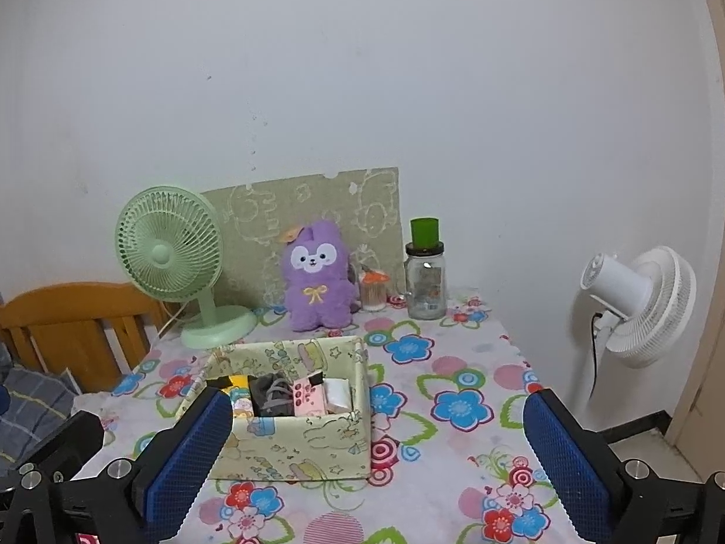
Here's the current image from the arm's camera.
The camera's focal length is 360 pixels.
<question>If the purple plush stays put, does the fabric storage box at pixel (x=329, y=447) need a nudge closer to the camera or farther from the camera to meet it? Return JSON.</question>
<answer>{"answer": "farther"}</answer>
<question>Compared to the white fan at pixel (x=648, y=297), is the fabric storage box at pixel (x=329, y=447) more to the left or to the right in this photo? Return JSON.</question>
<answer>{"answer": "left"}</answer>
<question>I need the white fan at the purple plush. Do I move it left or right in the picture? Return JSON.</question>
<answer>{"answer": "left"}</answer>
